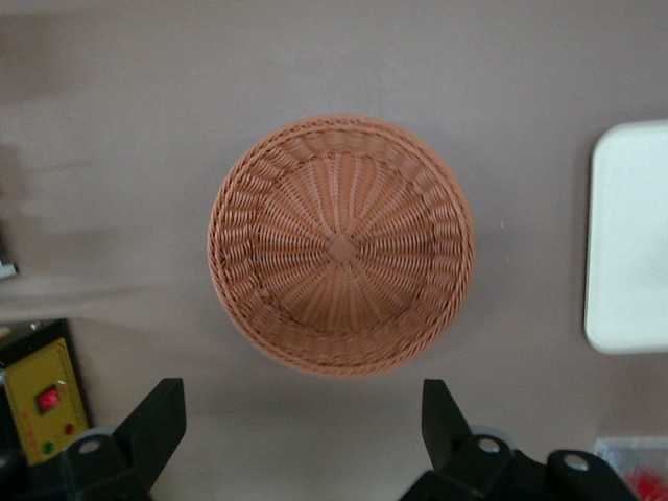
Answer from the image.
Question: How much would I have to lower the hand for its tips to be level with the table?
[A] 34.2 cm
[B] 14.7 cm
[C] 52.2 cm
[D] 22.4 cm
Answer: A

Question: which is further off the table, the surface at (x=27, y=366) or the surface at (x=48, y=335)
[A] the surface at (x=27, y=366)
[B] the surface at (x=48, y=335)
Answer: A

